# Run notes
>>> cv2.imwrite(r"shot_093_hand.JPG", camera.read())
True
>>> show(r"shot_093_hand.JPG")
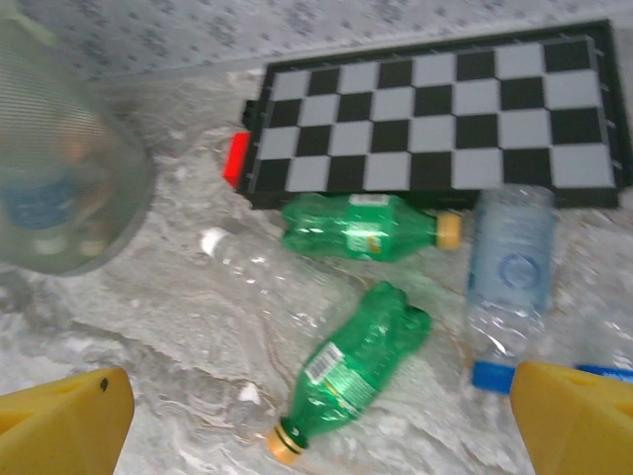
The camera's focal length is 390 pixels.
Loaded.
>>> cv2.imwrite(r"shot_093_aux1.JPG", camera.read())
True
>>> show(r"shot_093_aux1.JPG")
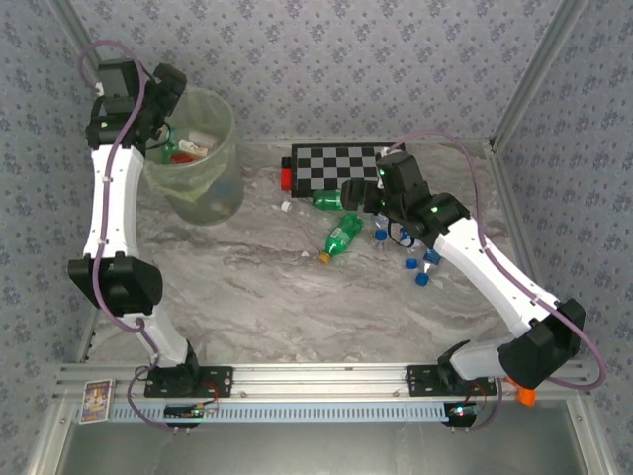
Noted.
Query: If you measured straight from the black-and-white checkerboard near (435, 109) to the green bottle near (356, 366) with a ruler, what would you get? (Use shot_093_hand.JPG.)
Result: Best guess: 25.3 cm.
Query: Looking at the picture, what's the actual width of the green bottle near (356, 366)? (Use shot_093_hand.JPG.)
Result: 5.6 cm or so.
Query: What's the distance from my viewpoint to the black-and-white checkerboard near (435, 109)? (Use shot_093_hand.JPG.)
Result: The depth is 37.6 cm.
